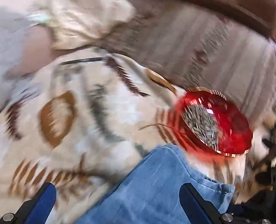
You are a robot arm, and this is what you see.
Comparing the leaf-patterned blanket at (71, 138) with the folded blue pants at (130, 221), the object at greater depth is the leaf-patterned blanket.
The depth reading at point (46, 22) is 46.0cm.
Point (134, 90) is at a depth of 43.2cm.
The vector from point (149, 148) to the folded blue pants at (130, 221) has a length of 15.3cm.
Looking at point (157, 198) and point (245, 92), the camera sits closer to point (157, 198).
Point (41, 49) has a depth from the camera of 47.1cm.
